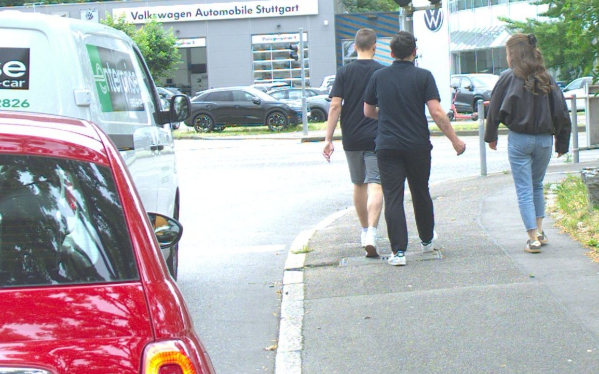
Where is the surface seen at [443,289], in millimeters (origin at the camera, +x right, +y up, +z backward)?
(958, -681, -11910)

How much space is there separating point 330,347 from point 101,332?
5665mm

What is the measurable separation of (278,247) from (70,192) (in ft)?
39.1

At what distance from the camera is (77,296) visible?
413 centimetres

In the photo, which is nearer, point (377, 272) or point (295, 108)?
point (377, 272)

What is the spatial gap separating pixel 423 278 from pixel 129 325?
8.33m

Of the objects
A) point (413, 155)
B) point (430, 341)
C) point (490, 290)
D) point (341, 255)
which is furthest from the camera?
point (341, 255)

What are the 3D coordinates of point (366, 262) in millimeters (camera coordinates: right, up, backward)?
(518, -581, -13733)

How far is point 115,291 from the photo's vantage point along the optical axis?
4.28m

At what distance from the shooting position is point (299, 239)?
56.7ft

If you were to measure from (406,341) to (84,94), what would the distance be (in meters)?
2.32

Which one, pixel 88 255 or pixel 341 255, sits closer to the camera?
pixel 88 255

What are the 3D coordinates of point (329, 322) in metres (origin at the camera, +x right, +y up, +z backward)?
(0.18, -0.83, -10.90)

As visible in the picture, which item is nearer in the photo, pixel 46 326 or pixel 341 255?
pixel 46 326

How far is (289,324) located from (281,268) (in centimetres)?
331

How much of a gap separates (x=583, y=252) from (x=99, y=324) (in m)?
9.55

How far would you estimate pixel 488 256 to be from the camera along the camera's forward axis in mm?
13530

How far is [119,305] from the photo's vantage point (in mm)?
4388

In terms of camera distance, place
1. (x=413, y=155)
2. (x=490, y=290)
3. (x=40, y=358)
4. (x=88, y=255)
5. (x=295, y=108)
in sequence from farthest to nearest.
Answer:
(x=295, y=108) > (x=413, y=155) > (x=490, y=290) > (x=88, y=255) > (x=40, y=358)

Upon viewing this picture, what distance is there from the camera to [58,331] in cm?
426

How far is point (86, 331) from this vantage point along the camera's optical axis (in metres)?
4.27

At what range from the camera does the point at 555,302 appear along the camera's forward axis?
10.9 metres

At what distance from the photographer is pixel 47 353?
423 cm
